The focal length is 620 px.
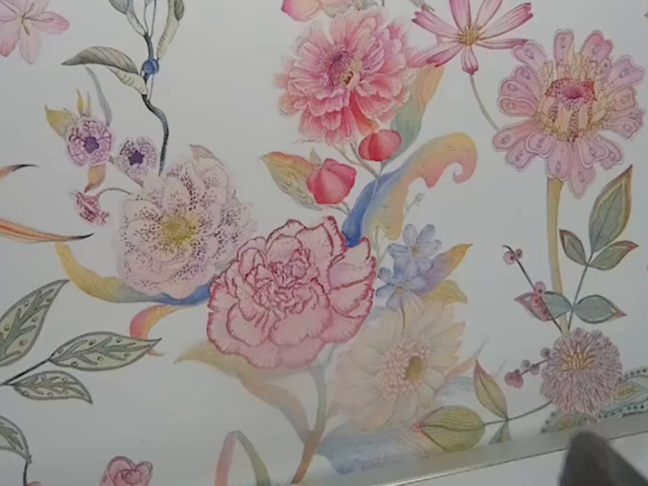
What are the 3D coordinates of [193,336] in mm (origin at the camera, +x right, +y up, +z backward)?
(-117, -73, -566)

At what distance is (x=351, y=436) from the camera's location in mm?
635

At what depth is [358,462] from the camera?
0.644 meters

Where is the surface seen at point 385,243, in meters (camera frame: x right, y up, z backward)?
(0.054, 0.004, -0.584)

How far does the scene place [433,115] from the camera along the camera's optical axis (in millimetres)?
552

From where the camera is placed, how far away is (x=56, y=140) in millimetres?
477

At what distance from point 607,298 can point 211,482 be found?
1.384 feet

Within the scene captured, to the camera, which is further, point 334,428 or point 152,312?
point 334,428

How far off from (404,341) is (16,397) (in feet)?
1.145

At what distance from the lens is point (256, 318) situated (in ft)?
1.887

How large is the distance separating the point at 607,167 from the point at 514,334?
0.177m

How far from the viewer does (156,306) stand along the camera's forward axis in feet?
1.799

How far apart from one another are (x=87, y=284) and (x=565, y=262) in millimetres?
450

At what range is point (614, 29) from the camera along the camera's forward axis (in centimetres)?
56.4

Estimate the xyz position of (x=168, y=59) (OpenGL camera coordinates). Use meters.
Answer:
(-0.126, 0.139, -0.476)

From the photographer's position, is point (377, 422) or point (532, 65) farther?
point (377, 422)

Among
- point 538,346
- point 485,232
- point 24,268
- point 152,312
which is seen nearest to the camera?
point 24,268

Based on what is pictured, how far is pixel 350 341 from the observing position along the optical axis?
23.87 inches

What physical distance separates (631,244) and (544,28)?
0.760ft

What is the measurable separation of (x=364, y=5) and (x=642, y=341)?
1.450ft

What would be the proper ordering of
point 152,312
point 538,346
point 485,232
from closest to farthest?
point 152,312, point 485,232, point 538,346

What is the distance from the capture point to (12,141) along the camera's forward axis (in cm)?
46.8

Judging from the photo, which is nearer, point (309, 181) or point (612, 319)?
point (309, 181)
